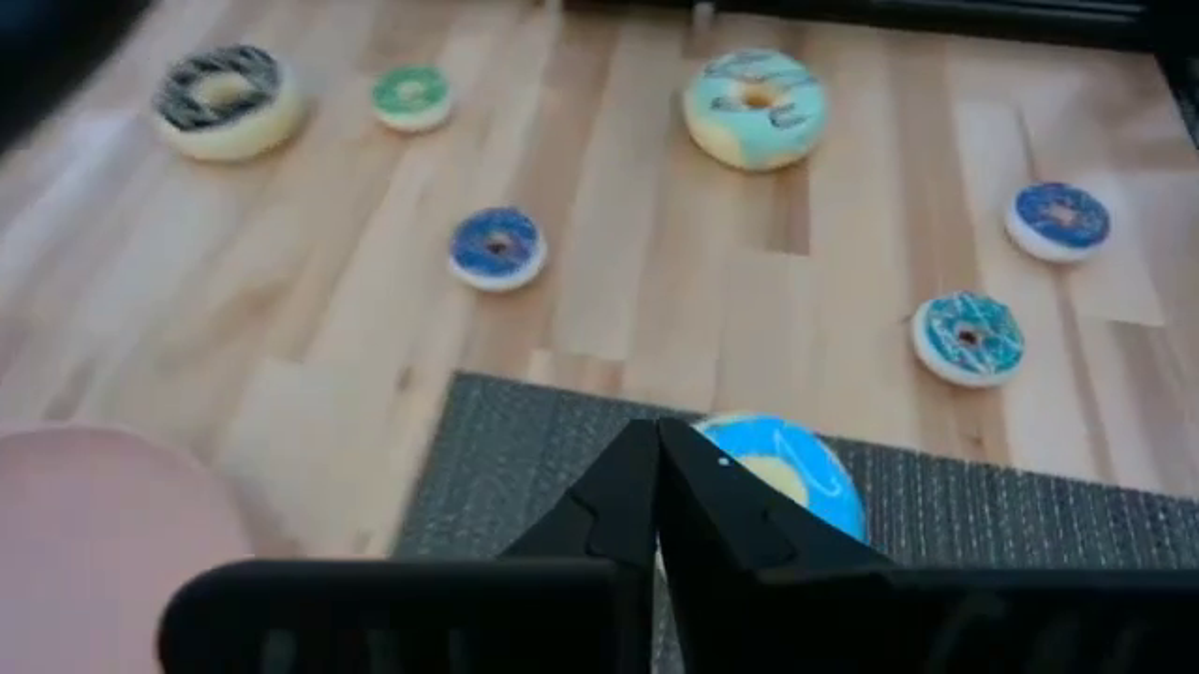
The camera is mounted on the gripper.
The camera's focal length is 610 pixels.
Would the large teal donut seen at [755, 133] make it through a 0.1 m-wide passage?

yes

